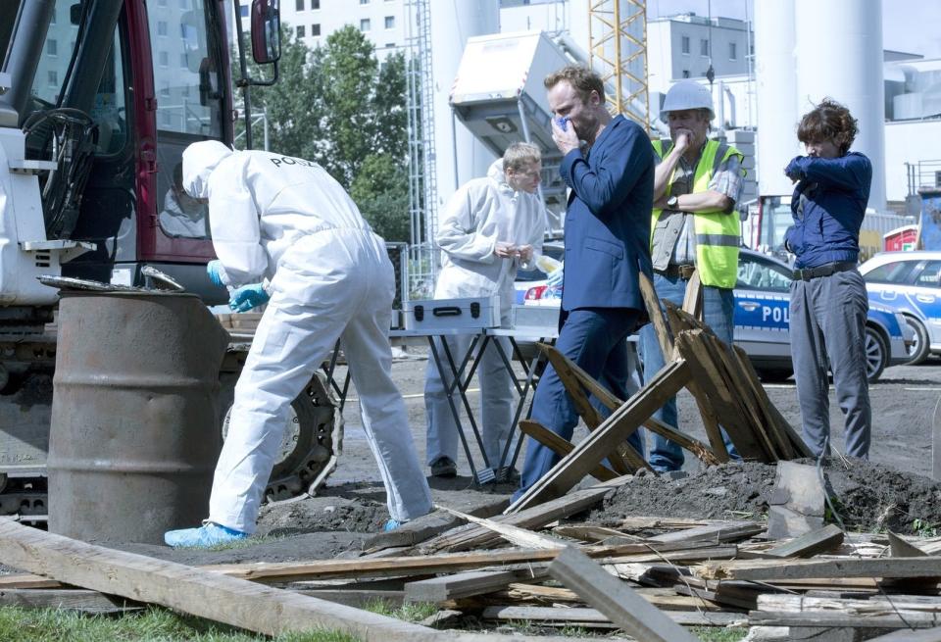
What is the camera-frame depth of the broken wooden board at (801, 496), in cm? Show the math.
Edges: (792, 461), (792, 538)
Actual size across the view ≈ 28.0 cm
Apparent size = 538 − 461 = 77 px
Focal length ≈ 2940 px
Distance from the camera = focal length × actual size ÷ apparent size = 2940 × 28.0 ÷ 77 = 1069.1 cm
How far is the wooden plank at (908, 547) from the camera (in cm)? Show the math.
Edges: (887, 531), (927, 555)
Actual size across the view ≈ 13.9 cm
Apparent size = √((927 − 887)² + (555 − 531)²) = 47 px
Distance from the camera = focal length × actual size ÷ apparent size = 2940 × 13.9 ÷ 47 = 869.5 cm
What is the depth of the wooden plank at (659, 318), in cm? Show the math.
Edges: (640, 273), (671, 361)
Actual size across the view ≈ 39.9 cm
Apparent size = √((671 − 640)² + (361 − 273)²) = 93 px
Distance from the camera = focal length × actual size ÷ apparent size = 2940 × 39.9 ÷ 93 = 1261.4 cm
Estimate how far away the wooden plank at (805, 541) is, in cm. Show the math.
Edges: (766, 557), (842, 529)
Actual size across the view ≈ 25.1 cm
Apparent size = √((842 − 766)² + (557 − 529)²) = 81 px
Distance from the camera = focal length × actual size ÷ apparent size = 2940 × 25.1 ÷ 81 = 911.0 cm
